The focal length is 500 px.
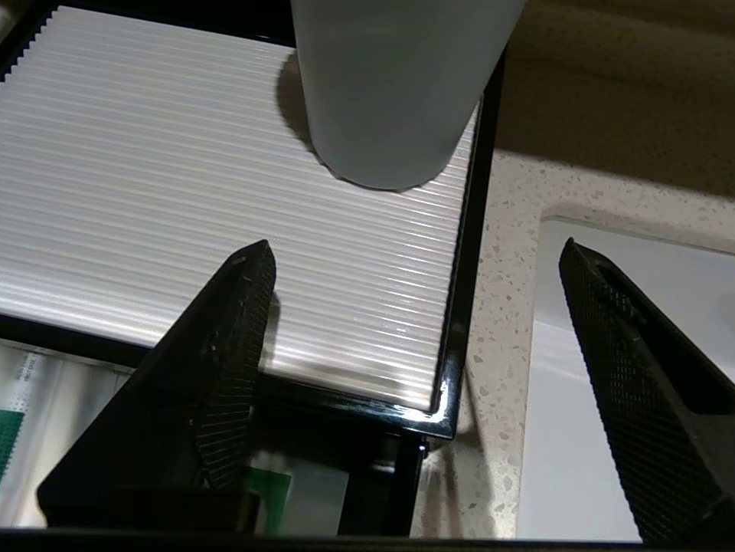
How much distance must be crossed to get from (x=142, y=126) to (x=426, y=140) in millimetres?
115

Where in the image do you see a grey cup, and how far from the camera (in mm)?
(394,83), 141 mm

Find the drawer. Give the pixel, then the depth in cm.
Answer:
(379, 475), 18.4 cm

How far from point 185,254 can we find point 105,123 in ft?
0.233

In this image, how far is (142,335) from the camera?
16.1 cm

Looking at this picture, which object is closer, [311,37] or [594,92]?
[311,37]

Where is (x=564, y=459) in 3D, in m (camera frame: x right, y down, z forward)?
(0.137, 0.128, 0.339)

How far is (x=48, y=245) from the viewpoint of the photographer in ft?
0.571

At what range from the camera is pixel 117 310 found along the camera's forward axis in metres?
0.164

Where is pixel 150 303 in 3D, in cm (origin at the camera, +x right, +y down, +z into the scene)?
(-7.2, 0.9, 16.6)

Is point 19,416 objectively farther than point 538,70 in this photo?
No

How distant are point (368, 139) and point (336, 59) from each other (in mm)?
30

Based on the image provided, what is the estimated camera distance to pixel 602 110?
303 millimetres

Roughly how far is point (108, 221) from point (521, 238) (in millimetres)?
195

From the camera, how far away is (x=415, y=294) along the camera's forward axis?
17.3cm

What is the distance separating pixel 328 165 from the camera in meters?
0.190

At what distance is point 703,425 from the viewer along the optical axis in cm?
7.3

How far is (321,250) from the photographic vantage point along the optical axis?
0.586ft

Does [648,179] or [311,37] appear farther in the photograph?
[648,179]
